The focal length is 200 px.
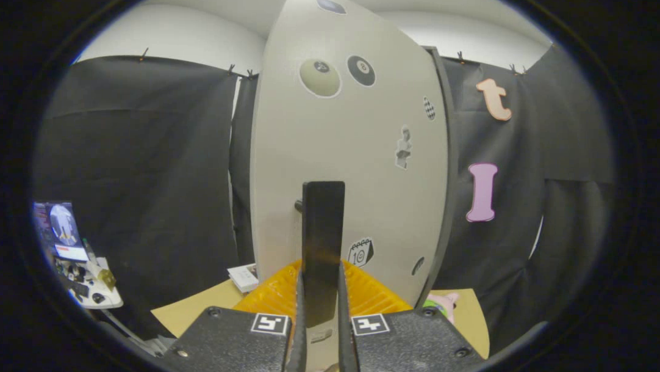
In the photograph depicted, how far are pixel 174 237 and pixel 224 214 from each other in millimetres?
371

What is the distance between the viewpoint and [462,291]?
59.7cm

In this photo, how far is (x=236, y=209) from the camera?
1.108 m

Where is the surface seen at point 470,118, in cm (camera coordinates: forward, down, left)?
(65.9, -34.1, -63.8)

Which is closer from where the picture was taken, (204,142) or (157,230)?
(157,230)

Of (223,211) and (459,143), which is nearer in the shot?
(459,143)

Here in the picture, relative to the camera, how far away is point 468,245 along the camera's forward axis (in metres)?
0.695

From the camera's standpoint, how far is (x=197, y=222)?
0.914 m

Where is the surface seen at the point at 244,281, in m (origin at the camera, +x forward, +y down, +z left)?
(0.628, 0.430, 0.330)

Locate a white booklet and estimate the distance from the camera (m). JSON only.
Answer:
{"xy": [244, 277], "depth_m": 0.655}

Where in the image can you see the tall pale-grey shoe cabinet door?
(346,146)

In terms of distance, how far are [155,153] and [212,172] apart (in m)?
0.387

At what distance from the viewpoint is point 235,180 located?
1.095 m

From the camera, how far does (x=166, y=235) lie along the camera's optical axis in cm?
75.1

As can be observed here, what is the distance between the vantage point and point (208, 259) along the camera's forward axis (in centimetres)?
95.2

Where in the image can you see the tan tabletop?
(193, 311)

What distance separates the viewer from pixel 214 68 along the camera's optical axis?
0.867 meters

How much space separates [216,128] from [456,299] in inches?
62.71

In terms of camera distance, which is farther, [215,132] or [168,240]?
[215,132]

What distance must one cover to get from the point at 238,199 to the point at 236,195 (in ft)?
0.089
